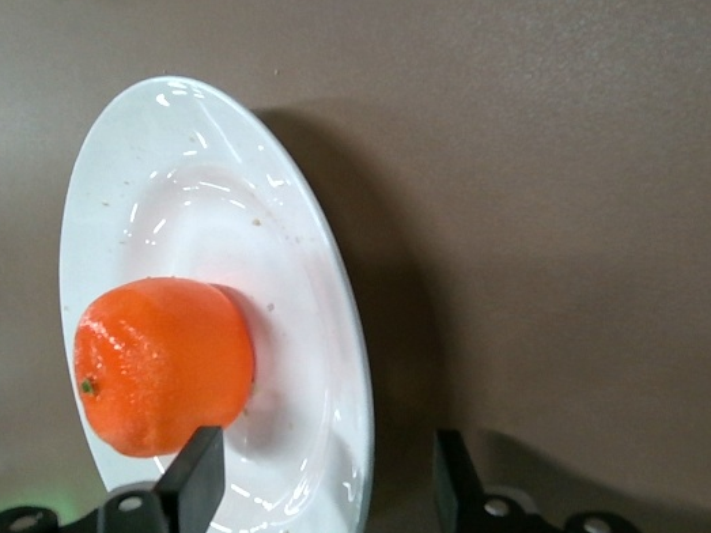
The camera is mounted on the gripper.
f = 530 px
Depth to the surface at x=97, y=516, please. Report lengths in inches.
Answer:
4.5 in
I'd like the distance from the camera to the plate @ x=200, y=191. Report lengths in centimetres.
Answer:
23.4 cm
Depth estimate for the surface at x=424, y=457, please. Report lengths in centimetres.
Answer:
18.0 cm
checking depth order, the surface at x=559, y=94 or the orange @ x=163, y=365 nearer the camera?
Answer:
The surface at x=559, y=94
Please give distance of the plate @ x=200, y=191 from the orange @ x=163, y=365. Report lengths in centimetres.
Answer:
8.0 cm
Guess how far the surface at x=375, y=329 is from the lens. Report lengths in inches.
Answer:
7.4 in
